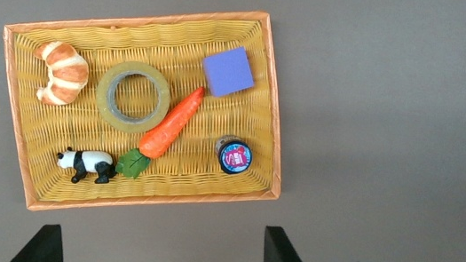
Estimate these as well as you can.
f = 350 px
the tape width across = 4.3 inches.
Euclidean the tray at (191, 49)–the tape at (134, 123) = 6.0 inches.
